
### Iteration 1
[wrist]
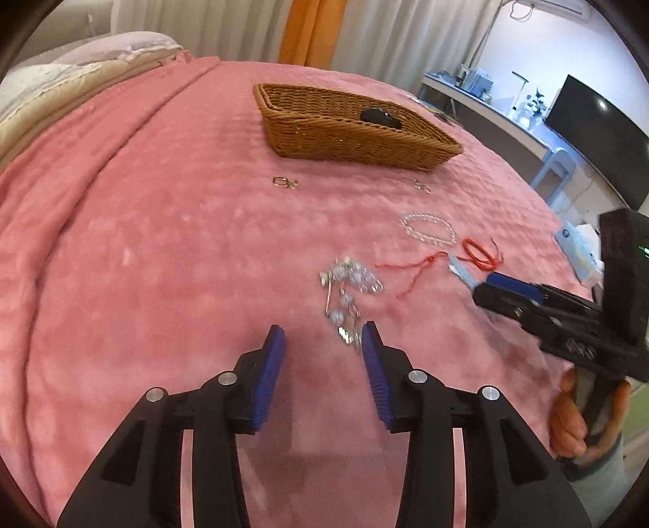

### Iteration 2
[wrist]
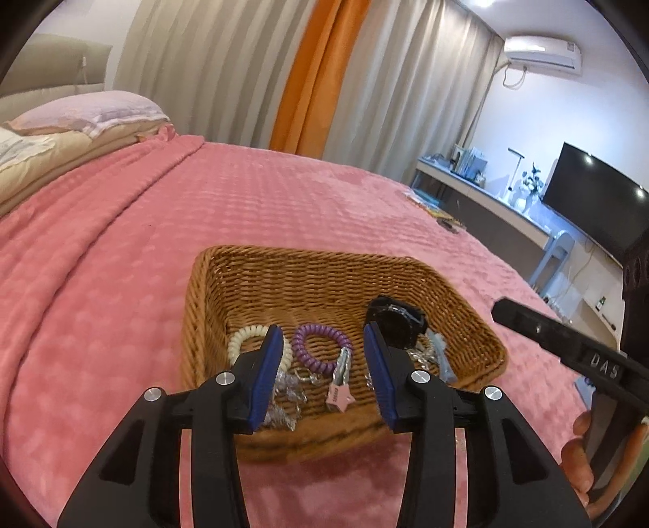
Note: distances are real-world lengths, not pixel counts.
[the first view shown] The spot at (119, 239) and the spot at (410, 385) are 20.5 cm apart.
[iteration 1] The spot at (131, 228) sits 14.9 cm from the camera.
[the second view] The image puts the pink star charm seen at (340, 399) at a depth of 16.7 cm.
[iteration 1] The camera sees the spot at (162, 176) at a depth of 19.6 cm.
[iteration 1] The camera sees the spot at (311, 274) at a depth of 16.4 cm.
